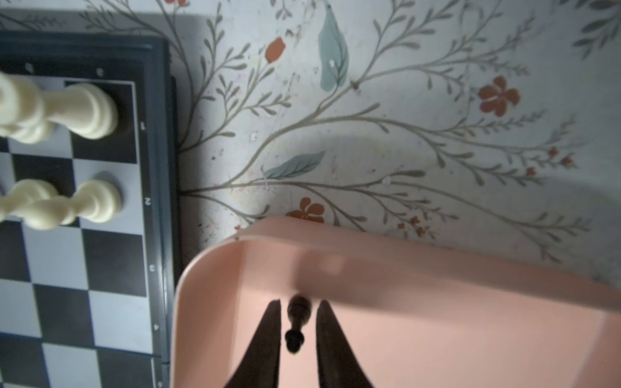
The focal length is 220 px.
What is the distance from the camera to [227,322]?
0.345 feet

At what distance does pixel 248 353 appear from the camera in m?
0.07

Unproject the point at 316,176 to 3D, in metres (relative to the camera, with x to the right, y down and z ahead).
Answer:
(0.008, -0.005, 0.099)

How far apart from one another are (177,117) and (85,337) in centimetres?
10.5

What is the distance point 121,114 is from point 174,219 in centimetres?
4.1

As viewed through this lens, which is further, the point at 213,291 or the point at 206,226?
the point at 206,226

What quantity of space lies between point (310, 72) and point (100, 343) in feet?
0.49

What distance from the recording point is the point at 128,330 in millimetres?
98

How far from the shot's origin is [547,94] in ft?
0.28

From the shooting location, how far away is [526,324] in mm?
101

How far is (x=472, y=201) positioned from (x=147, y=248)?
0.459ft

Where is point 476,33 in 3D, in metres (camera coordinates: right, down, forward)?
(0.069, -0.056, 0.084)

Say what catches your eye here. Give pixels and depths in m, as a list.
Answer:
- digits (146,200): 0.086 m
- pawn (298,322): 0.096 m
- pink tray (437,335): 0.105 m

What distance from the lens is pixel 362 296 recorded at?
10.5cm

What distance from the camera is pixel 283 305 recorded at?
0.11 m

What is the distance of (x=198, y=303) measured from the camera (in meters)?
0.08
